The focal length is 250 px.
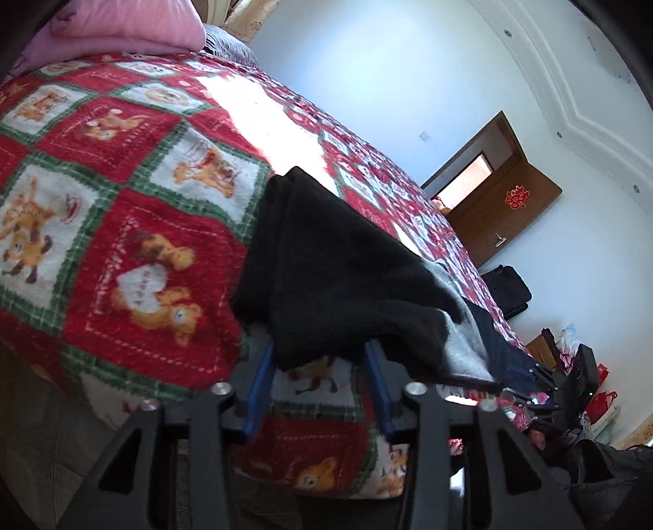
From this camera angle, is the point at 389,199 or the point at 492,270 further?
the point at 492,270

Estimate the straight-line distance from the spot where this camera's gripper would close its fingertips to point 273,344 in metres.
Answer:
0.03

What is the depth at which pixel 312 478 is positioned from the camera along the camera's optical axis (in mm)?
105

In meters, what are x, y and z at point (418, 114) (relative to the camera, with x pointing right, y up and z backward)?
(0.862, 1.433, -1.713)

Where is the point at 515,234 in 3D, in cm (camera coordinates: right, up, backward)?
(188.7, 43.2, -184.0)

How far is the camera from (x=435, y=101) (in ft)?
5.28

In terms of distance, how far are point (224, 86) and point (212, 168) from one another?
28.3cm

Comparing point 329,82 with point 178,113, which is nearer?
point 178,113

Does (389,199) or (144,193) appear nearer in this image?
(144,193)

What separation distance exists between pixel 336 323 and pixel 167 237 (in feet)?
0.31

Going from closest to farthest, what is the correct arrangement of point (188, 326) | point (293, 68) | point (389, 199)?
point (188, 326) < point (389, 199) < point (293, 68)

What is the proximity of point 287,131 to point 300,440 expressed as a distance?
35.3 centimetres

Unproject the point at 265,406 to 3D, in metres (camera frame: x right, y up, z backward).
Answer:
(-0.020, -0.047, -0.083)

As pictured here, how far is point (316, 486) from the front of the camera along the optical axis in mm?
105

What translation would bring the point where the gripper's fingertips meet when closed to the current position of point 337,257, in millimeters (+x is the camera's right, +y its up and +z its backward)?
(11, 47, -17)

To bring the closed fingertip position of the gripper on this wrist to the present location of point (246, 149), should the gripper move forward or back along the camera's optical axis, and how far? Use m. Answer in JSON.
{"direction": "forward", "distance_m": 0.050}

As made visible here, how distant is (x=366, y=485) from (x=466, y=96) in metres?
2.64

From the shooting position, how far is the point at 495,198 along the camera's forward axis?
2.13 metres

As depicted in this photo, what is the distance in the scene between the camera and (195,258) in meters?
0.11

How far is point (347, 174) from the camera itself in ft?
1.12

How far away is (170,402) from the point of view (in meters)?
0.08

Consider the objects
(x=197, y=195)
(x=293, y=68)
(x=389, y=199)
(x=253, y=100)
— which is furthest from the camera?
(x=293, y=68)

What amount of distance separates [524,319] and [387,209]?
6.982 ft

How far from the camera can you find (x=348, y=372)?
0.469ft

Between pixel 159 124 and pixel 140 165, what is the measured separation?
49mm

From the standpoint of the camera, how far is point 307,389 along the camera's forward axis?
0.12 m

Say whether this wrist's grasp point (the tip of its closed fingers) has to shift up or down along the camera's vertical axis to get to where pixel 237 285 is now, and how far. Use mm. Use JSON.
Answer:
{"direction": "up", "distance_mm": 32}
